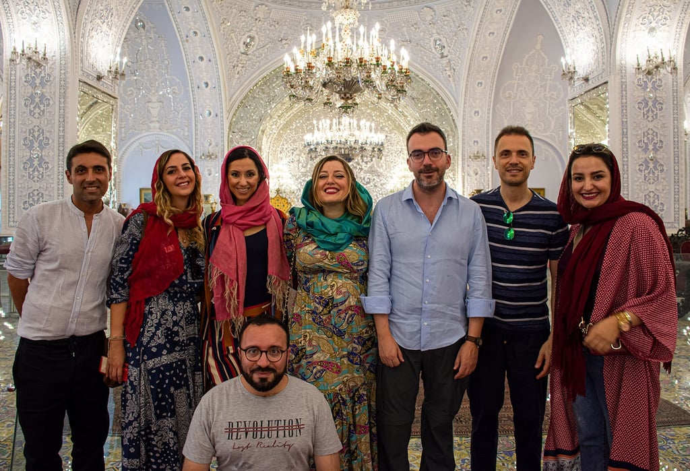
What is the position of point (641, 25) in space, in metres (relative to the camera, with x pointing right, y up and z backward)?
(3.21, 2.27, -5.31)

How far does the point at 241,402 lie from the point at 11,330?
5119mm

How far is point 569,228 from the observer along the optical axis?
2.06 meters

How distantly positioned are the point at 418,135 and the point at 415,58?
345 inches

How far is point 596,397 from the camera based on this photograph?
1.79 metres

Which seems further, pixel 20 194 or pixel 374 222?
pixel 20 194

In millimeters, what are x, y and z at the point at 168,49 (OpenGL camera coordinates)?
(-3406, 3581, -9453)

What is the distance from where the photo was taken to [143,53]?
9508mm

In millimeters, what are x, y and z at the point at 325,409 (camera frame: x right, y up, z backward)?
(-66, -580, -1637)

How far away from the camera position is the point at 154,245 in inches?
75.4

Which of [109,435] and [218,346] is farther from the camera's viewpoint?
[109,435]

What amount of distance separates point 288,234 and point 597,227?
119 cm

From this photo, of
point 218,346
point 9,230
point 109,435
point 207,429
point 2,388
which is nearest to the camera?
point 207,429

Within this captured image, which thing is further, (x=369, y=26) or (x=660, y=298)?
(x=369, y=26)

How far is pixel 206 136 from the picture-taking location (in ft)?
32.2

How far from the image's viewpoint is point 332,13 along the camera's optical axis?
722 centimetres

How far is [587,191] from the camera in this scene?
176cm

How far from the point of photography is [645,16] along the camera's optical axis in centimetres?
527

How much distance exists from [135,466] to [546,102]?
380 inches

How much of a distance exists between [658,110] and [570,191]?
175 inches

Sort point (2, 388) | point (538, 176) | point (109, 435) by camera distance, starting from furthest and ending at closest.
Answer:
point (538, 176)
point (2, 388)
point (109, 435)

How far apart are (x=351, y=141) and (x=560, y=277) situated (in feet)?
23.9

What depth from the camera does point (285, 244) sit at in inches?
82.0
